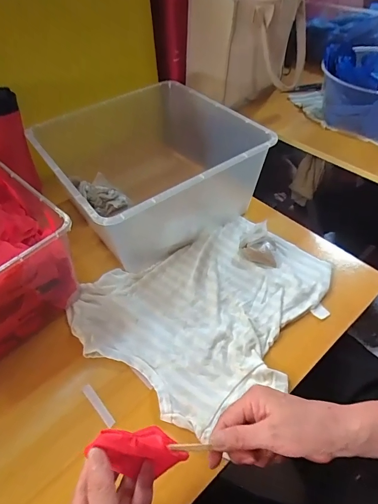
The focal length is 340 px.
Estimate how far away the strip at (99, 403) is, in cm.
40.1
